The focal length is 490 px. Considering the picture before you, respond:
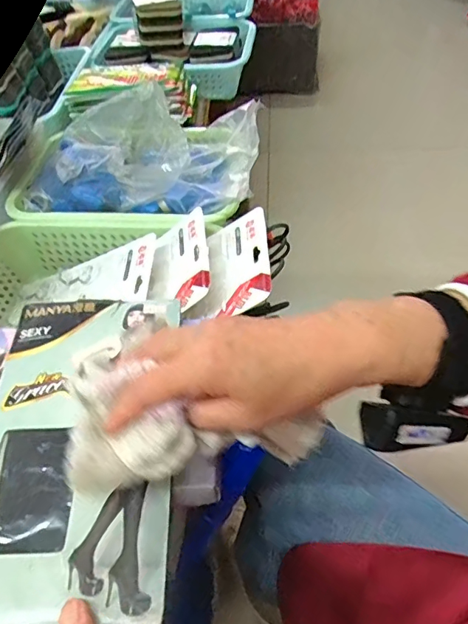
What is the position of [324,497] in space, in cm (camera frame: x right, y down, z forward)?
(8.4, 17.3, 45.3)

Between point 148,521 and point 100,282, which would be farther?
point 100,282

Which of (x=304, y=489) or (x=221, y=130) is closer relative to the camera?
(x=304, y=489)

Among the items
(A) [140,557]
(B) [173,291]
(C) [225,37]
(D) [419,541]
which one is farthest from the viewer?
(C) [225,37]

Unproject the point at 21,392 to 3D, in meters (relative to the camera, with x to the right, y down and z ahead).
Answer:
(-0.167, 0.063, 0.380)

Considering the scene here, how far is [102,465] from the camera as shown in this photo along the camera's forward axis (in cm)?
29.0

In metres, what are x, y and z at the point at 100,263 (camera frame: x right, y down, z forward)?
(-0.160, -0.058, 0.580)

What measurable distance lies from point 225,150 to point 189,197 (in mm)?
107

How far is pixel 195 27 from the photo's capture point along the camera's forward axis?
1.078 metres

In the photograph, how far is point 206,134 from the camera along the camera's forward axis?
2.497ft

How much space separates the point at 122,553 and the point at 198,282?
0.856 ft

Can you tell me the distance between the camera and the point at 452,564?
16.09 inches

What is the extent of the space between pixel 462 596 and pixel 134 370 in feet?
1.099

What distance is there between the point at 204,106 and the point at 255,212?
1.794 feet

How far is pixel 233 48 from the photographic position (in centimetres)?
99.7

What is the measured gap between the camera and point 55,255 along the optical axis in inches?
24.98

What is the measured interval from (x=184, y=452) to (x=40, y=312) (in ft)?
0.732

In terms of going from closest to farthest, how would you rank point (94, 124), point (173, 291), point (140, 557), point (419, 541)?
point (140, 557), point (419, 541), point (173, 291), point (94, 124)

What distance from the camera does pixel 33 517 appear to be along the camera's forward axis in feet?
1.053

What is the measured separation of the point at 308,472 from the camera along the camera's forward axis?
18.22 inches

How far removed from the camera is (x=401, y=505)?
1.459ft

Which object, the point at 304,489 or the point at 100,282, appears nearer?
the point at 304,489

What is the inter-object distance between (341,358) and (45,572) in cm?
22.4
